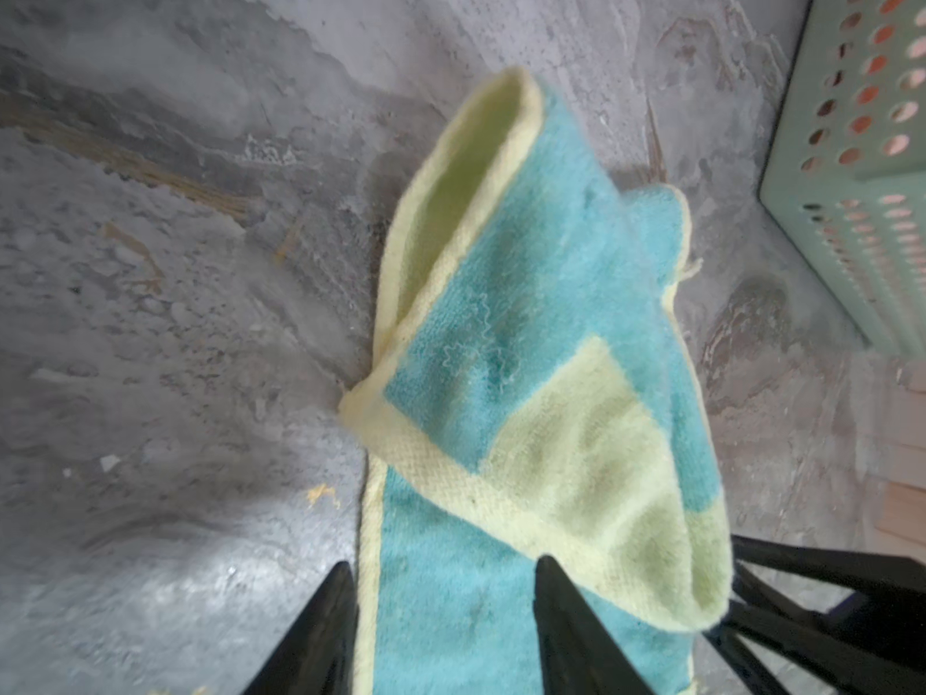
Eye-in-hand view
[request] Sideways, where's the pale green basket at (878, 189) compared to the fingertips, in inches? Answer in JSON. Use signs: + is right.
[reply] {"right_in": 8.3}
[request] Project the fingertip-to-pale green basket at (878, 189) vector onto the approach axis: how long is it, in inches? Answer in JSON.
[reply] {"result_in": 5.3}
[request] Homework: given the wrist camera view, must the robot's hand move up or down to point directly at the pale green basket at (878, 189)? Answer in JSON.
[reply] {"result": "up"}
